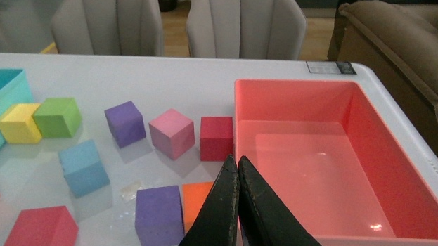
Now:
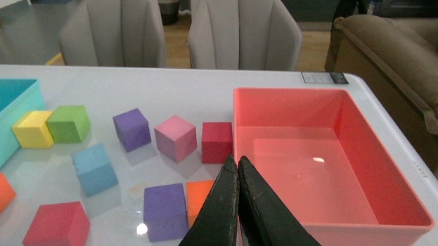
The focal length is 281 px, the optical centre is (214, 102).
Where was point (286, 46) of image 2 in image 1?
[290, 34]
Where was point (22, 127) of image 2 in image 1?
[7, 121]
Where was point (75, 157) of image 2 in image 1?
[62, 156]
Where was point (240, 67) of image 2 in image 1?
[241, 55]
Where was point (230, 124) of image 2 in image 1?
[230, 118]
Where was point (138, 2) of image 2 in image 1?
out of view
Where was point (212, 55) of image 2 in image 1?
[212, 42]
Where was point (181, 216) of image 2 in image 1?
[177, 223]
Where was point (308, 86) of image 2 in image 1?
[314, 76]
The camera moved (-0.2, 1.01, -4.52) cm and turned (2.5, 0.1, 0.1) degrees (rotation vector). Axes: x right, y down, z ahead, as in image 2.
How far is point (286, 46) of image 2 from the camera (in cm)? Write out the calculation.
Match in image 1: (290, 34)
Lens distortion: small
Without the rotation = (290, 34) rotated by (-2.5, -0.1, -0.1) degrees = (289, 47)
Shift in x = 289 - 286 = 3 px, too small to triangulate
Depth: about 115.0 cm
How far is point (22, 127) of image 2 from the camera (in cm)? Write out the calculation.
Match in image 1: (7, 121)
Lens distortion: small
Without the rotation = (7, 121) rotated by (-2.5, -0.1, -0.1) degrees = (5, 134)
Shift in x = 5 - 22 = -17 px
Pixels from centre = 5 - 214 = -209 px
Depth = (focal length * move right - pixels from centre * move ahead) / shift = (281 * (-0.2) - (-209) * (-4.52)) / (-17) = (-56.2 - 944.68) / (-17) = -1000.88 / (-17) = 58.9 cm
